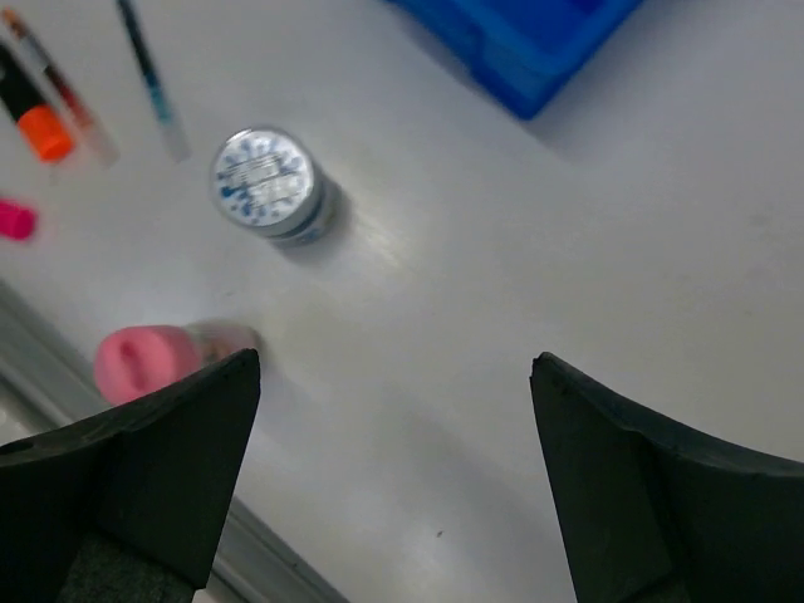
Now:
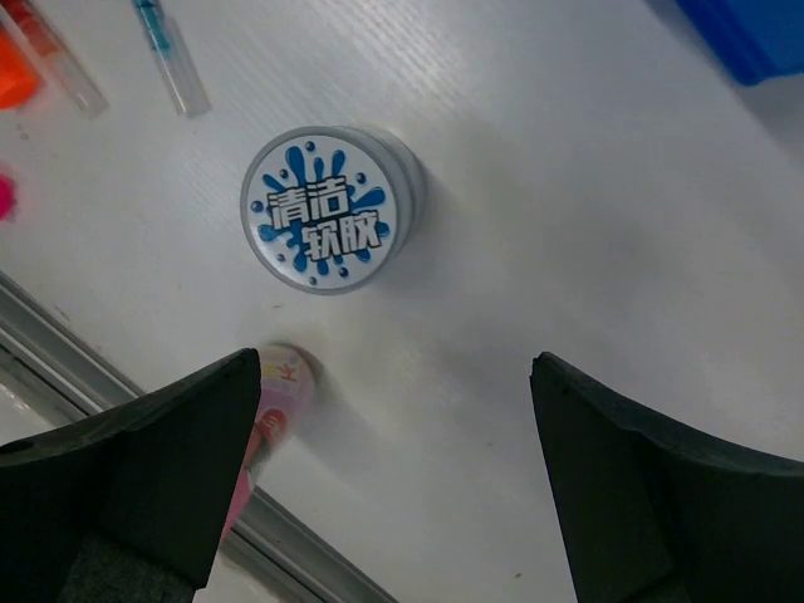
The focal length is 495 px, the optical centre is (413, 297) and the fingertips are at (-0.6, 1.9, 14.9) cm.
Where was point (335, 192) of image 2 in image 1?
[271, 163]
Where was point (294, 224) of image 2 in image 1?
[244, 184]
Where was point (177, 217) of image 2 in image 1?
[160, 231]
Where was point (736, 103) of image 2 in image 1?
[524, 133]
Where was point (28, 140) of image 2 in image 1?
[56, 184]
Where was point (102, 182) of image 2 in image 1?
[106, 211]
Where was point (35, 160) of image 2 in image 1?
[59, 198]
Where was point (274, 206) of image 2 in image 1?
[231, 174]
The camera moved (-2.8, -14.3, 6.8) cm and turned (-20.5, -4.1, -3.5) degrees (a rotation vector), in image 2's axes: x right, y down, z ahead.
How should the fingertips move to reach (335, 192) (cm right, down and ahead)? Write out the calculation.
Same point in image 1: (271, 163)
Lens distortion: small
Corrected for the turn = (271, 163) rotated by (20.5, 4.1, 3.5) degrees = (302, -62)
Disparity in y = -62 − 192 = -254 px
Pixels from centre = -62 − 297 = -359 px
Depth = (focal length × move down − pixels from centre × move ahead) ÷ disparity = (495 × (-14.3) − (-359) × 6.8) ÷ (-254) = (-7078.5 − (-2441.2)) ÷ (-254) = -4637.3 ÷ (-254) = 18.3 cm
Right of the camera = (x − centre x) × depth ÷ focal length = (335 − 413) × 18.3 ÷ 495 = -2.9 cm
Down from the camera = (y − centre y) × depth ÷ focal length = (192 − 297) × 18.3 ÷ 495 = -3.9 cm
From the fingertips = (right, down, depth) − fingertips = (-2.9, -3.9, 18.3) − (-0.6, 1.9, 14.9) = (-2.3, -5.8, 3.4) cm
Is that point where the fingertips would close? no
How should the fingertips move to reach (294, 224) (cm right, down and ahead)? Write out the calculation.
Same point in image 1: (244, 184)
Lens distortion: small
Corrected for the turn = (244, 184) rotated by (20.5, 4.1, 3.5) degrees = (272, -35)
Disparity in y = -35 − 224 = -259 px
Pixels from centre = -35 − 297 = -332 px
Depth = (focal length × move down − pixels from centre × move ahead) ÷ disparity = (495 × (-14.3) − (-332) × 6.8) ÷ (-259) = (-7078.5 − (-2257.6)) ÷ (-259) = -4820.9 ÷ (-259) = 18.6 cm
Right of the camera = (x − centre x) × depth ÷ focal length = (294 − 413) × 18.6 ÷ 495 = -4.5 cm
Down from the camera = (y − centre y) × depth ÷ focal length = (224 − 297) × 18.6 ÷ 495 = -2.7 cm
From the fingertips = (right, down, depth) − fingertips = (-4.5, -2.7, 18.6) − (-0.6, 1.9, 14.9) = (-3.9, -4.6, 3.7) cm
Is that point where the fingertips would close? no
